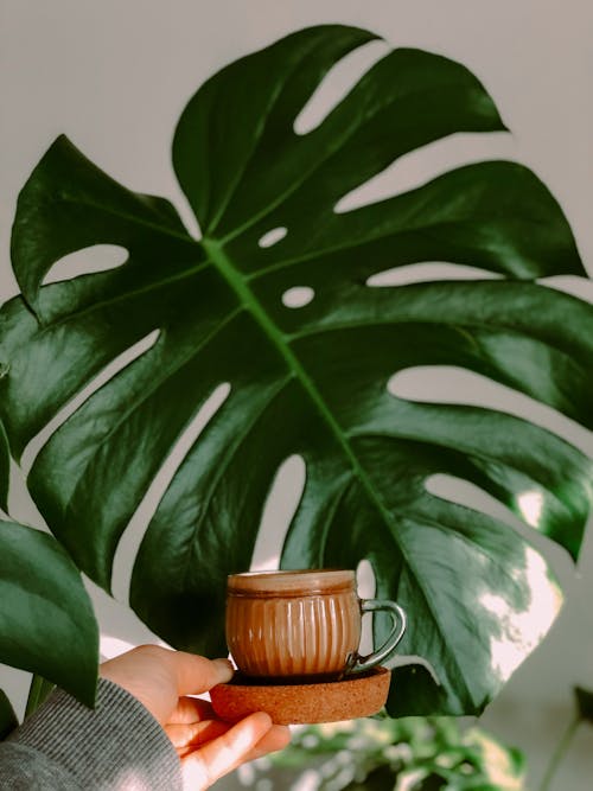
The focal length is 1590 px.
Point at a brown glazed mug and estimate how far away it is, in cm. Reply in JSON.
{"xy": [303, 624], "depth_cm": 92.3}
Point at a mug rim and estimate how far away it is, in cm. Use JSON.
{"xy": [291, 581], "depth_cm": 92.7}
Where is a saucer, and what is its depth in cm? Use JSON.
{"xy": [305, 699], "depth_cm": 91.5}
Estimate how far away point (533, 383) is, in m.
1.039
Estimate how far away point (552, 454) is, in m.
1.041
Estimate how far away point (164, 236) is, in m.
1.070
